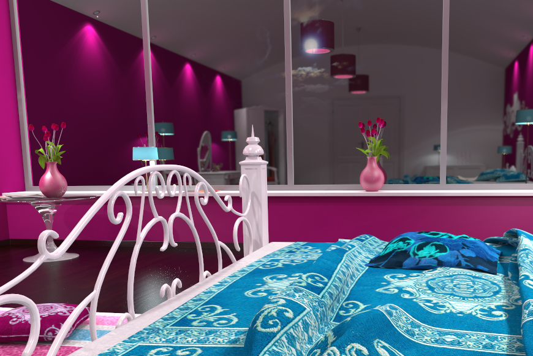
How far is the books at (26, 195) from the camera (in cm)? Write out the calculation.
Opposite edges: (3, 195), (43, 195)
True size ~ 32.0 cm
Apparent size = 43 - 3 = 40 px
Focal length ~ 540 px
Distance from the camera = focal length * true size / apparent size = 540 * 32.0 / 40 = 432.0 cm
